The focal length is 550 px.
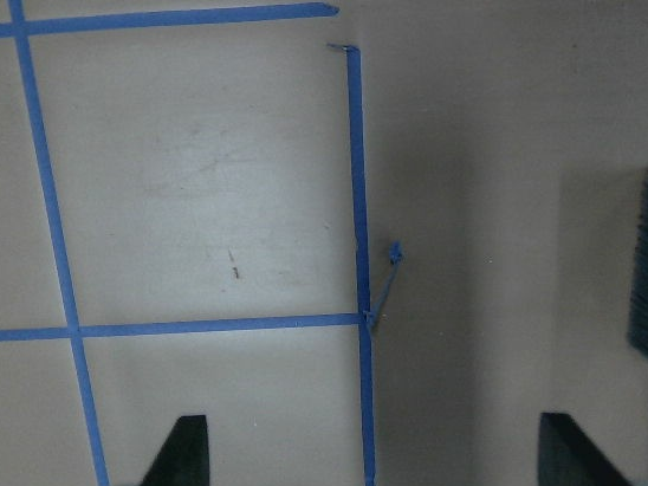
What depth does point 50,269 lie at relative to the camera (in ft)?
1.470

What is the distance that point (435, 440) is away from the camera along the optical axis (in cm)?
48.2

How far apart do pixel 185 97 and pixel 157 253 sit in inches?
4.93

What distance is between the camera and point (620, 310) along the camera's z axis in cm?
44.5

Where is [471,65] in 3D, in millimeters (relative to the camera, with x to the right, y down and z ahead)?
(108, -130, 398)

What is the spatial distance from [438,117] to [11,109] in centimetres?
32.1

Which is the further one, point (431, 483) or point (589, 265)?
point (431, 483)

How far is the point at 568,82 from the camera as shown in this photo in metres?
0.399

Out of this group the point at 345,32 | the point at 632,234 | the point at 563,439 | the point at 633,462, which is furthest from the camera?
the point at 633,462

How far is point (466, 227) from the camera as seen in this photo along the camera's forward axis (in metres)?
0.430

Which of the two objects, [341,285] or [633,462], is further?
[633,462]

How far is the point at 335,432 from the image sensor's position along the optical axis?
482 mm

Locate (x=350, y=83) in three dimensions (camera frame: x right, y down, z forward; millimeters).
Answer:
(20, -118, 403)

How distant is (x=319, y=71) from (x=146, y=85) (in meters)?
0.130

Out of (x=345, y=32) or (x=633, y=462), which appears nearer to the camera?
(x=345, y=32)

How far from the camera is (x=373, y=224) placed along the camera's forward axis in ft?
1.416

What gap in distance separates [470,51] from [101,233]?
31.6 cm

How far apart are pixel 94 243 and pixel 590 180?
0.393 m

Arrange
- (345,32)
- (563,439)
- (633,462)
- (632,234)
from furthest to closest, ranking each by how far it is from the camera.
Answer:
1. (633,462)
2. (632,234)
3. (345,32)
4. (563,439)

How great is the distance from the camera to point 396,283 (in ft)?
1.457

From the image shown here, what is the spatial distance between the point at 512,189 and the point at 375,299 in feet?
0.455

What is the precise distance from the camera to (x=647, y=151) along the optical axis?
41.1 centimetres

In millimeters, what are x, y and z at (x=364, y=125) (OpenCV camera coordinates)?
(31, -88, 411)
